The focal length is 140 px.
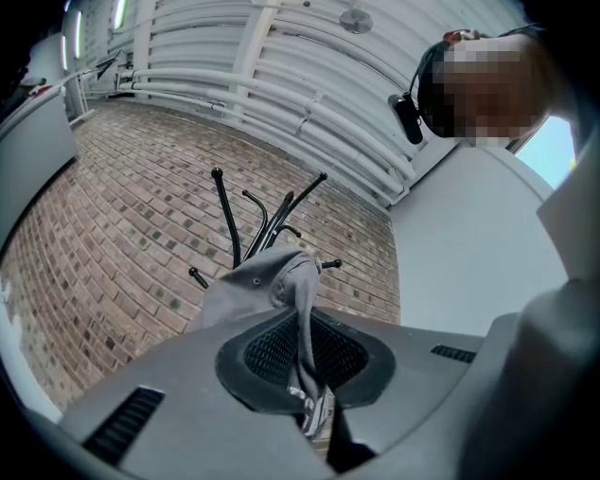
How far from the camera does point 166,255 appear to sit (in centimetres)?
43.7

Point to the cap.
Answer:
[258, 286]

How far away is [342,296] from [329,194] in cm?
75.1

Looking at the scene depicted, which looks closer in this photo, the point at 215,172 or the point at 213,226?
the point at 215,172

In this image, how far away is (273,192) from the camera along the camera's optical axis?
0.83 meters

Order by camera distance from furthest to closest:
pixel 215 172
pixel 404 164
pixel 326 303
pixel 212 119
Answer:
pixel 212 119 > pixel 404 164 > pixel 326 303 > pixel 215 172

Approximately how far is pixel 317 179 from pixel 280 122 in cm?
98.4

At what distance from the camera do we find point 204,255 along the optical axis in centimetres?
50.9

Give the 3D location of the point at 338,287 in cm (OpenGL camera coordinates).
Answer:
(19.5, -24.2, -69.6)

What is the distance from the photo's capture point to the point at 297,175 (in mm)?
1020

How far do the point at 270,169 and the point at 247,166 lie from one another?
0.515 ft

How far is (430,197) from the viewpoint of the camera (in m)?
0.98

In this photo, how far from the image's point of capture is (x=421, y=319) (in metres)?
0.65

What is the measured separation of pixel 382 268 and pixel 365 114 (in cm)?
135.3

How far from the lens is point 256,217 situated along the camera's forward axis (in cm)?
69.5

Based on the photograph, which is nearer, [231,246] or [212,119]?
[231,246]

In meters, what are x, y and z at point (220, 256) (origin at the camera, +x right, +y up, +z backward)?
(-0.324, -0.066, -0.535)

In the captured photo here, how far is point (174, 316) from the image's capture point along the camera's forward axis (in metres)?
0.36
